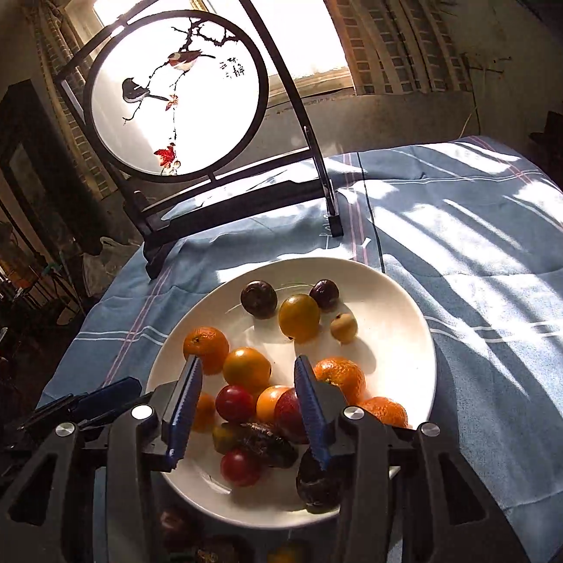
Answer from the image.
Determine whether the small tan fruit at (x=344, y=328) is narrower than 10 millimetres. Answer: no
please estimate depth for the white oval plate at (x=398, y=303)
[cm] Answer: 19.7 centimetres
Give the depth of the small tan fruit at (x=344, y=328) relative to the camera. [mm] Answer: 210 millimetres
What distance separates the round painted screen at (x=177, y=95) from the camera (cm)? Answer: 30.8 centimetres
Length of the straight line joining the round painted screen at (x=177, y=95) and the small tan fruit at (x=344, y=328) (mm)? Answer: 388 millimetres
